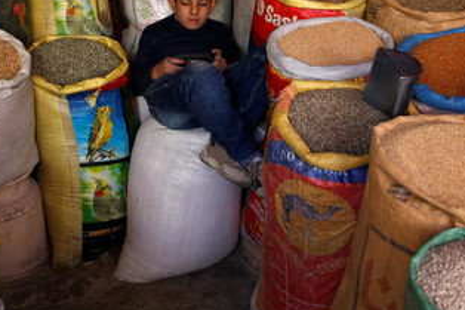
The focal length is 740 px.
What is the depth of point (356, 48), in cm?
210.5
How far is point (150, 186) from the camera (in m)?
2.382
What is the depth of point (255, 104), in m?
2.366
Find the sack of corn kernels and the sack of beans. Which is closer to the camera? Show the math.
Sack of corn kernels: pixel (82, 143), depth ≈ 251.8 cm
Sack of beans: pixel (310, 198), depth ≈ 179.2 cm
Compare the depths: 179.2 < 251.8
Answer: sack of beans
